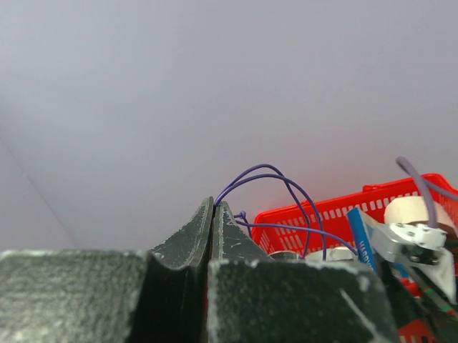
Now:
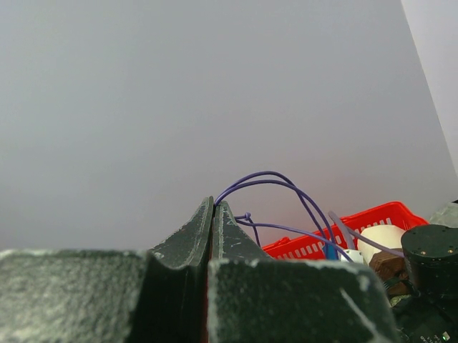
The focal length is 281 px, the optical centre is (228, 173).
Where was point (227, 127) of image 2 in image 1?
[261, 79]
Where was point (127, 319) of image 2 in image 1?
on the gripper
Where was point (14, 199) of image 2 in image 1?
[47, 136]
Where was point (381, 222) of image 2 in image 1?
[415, 193]
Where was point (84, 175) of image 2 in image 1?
[112, 118]
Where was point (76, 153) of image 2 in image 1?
[106, 96]
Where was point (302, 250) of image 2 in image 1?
[325, 214]
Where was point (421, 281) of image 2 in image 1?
moved
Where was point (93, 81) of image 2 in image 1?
[124, 19]
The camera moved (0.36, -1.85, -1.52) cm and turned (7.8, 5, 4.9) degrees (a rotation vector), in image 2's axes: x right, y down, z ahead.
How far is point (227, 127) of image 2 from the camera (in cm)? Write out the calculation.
Match in image 1: (261, 79)
Lens distortion: small
With the camera's turn undone = (261, 79) rotated by (-7.8, -5, -4.9) degrees = (229, 119)
Shift in y = 119 - 127 = -8 px, too small to triangulate
Estimated depth ≈ 71.4 cm
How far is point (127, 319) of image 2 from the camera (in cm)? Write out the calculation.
Match in image 1: it moves with the camera, so can't triangulate
Estimated depth ≈ 3.1 cm
